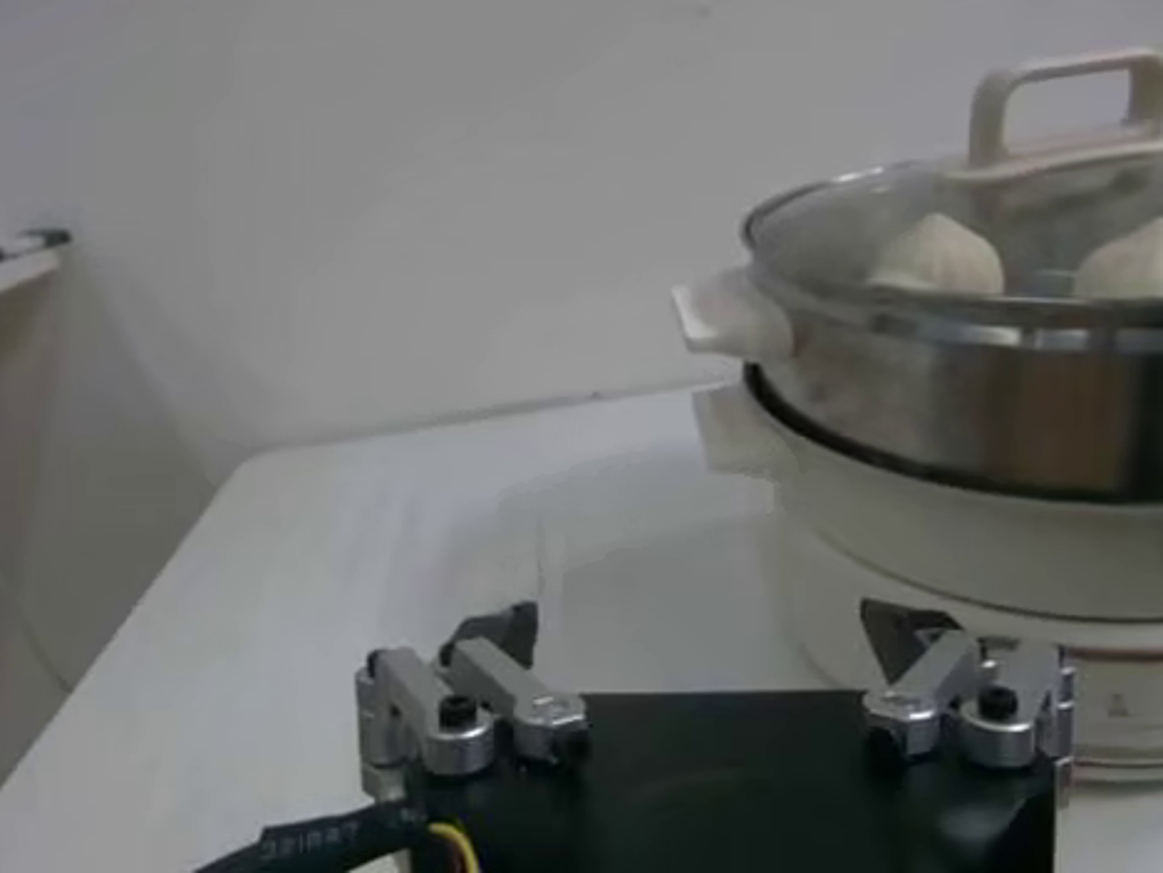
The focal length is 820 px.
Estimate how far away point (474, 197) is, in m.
0.706
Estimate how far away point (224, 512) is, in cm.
66.0
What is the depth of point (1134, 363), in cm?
25.9
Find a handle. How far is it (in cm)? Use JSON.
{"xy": [1139, 140], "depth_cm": 35.7}
